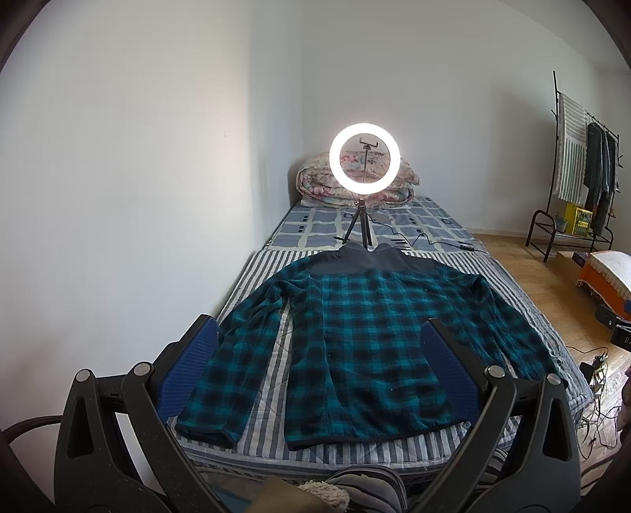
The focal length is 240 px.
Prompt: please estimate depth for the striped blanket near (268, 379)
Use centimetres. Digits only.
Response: 42.4

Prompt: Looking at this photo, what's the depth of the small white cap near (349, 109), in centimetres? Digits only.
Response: not in this picture

